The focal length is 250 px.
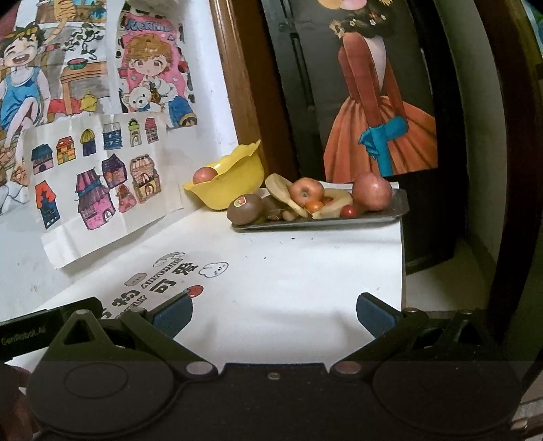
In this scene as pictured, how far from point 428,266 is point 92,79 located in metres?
1.572

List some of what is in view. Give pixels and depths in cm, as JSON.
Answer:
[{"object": "metal tray", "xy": [397, 207], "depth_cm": 36.2}, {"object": "yellow bowl", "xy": [227, 185], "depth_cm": 54.0}, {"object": "brown kiwi", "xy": [245, 209], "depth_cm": 41.5}]

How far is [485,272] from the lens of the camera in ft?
3.356

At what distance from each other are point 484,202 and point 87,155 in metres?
1.664

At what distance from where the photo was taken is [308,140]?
899 millimetres

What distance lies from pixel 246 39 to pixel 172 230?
626mm

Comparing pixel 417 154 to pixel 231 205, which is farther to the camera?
pixel 417 154

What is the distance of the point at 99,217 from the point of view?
406mm

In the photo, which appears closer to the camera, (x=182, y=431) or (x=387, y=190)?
(x=182, y=431)

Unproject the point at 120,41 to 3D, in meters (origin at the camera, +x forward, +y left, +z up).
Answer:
(0.379, 0.360, 0.451)

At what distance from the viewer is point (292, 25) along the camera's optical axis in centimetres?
72.4

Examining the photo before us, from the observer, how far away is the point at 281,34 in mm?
735

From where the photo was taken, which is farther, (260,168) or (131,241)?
(260,168)

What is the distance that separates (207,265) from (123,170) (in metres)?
0.304

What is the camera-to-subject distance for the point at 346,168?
955 mm

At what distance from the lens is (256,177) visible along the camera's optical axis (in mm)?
579

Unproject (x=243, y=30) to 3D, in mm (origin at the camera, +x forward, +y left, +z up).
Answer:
(603, 96, 640)

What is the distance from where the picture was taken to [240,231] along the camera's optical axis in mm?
451
